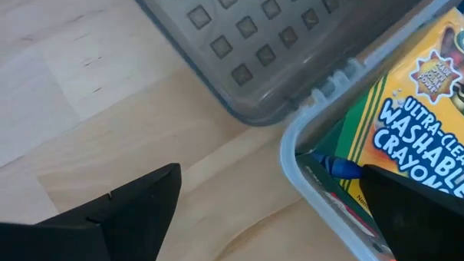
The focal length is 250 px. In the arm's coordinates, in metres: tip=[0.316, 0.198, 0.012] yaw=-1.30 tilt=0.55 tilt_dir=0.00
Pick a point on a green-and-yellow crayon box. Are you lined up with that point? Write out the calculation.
Green-and-yellow crayon box: pixel (412, 130)
Where the gripper would land: (259, 180)
Error right in the picture ≈ 0.061 m
Error up in the picture ≈ 0.021 m
Picture right, in the arm's axes = (cos(yaw), sin(yaw)) = (cos(-1.30), sin(-1.30)) = (0.267, -0.964)
Picture up, in the arm's axes = (-sin(yaw), cos(yaw)) = (0.964, 0.267)
Move = error right * picture right + error up * picture up = 0.061 * (0.267, -0.964) + 0.021 * (0.964, 0.267) = (0.037, -0.053) m
Goal = tip + move = (0.316, 0.198) + (0.037, -0.053) = (0.353, 0.145) m
Length of the move = sqrt(0.037^2 + (-0.053)^2) = 0.065 m
Lined up (within 0.02 m)? 0.065 >= 0.02, so no
